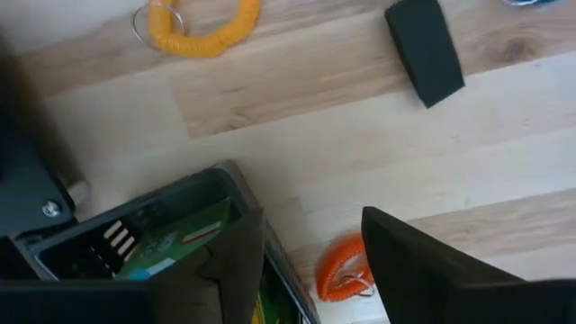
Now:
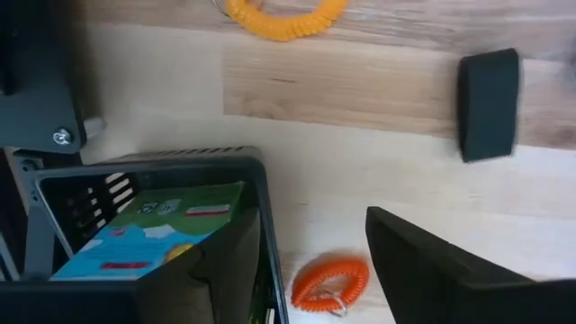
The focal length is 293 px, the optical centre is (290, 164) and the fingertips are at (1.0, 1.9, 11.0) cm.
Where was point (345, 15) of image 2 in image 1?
[266, 11]
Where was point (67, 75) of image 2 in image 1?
[38, 150]
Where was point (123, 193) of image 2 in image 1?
[126, 243]
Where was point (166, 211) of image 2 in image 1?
[165, 247]
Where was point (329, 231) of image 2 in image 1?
[331, 215]
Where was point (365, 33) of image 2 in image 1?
[291, 21]
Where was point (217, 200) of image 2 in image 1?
[208, 221]
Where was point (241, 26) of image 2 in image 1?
[176, 55]
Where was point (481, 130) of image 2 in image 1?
[427, 71]
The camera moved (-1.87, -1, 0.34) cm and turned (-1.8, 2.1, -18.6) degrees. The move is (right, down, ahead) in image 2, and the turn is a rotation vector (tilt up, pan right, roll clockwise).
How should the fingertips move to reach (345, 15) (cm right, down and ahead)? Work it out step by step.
Same point in image 1: (266, 11)
Lens distortion: small
With the camera's turn undone = (266, 11) rotated by (1.8, -2.1, 18.6) degrees = (307, -2)
Shift in x = 307 − 345 = -38 px
Pixels from centre = 307 − 290 = 17 px
Depth = (focal length × move right − pixels from centre × move ahead) ÷ shift = (293 × (-1.87) − 17 × 0.34) ÷ (-38) = (-547.91 − 5.78) ÷ (-38) = -553.69 ÷ (-38) = 14.6 cm
Right of the camera = (x − centre x) × depth ÷ focal length = (345 − 290) × 14.6 ÷ 293 = 2.7 cm
Down from the camera = (y − centre y) × depth ÷ focal length = (15 − 164) × 14.6 ÷ 293 = -7.4 cm
Offset = (right, down, depth) − fingertips = (2.7, -7.4, 14.6) − (1.0, 1.9, 11.0) = (1.7, -9.3, 3.6) cm
If I closed now, would that point be between the fingertips? no
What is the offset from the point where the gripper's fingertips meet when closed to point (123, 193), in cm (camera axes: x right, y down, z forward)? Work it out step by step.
Same point in image 1: (126, 243)
Lens distortion: small
With the camera's turn undone = (126, 243) rotated by (1.8, -2.1, 18.6) degrees = (97, 176)
Shift in x = 97 − 123 = -26 px
Pixels from centre = 97 − 290 = -193 px
Depth = (focal length × move right − pixels from centre × move ahead) ÷ shift = (293 × (-1.87) − (-193) × 0.34) ÷ (-26) = (-547.91 − (-65.62)) ÷ (-26) = -482.29 ÷ (-26) = 18.5 cm
Right of the camera = (x − centre x) × depth ÷ focal length = (123 − 290) × 18.5 ÷ 293 = -10.5 cm
Down from the camera = (y − centre y) × depth ÷ focal length = (193 − 164) × 18.5 ÷ 293 = 1.8 cm
Offset = (right, down, depth) − fingertips = (-10.5, 1.8, 18.5) − (1.0, 1.9, 11.0) = (-11.5, -0.1, 7.5) cm
If I closed now, would that point be between the fingertips? no
